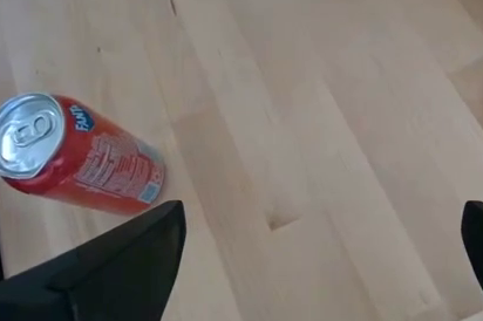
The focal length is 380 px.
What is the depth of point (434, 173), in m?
0.300
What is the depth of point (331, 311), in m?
0.283
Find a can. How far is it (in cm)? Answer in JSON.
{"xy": [61, 152], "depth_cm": 22.1}
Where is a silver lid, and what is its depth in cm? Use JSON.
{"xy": [25, 129], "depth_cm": 22.5}
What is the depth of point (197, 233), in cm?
31.6
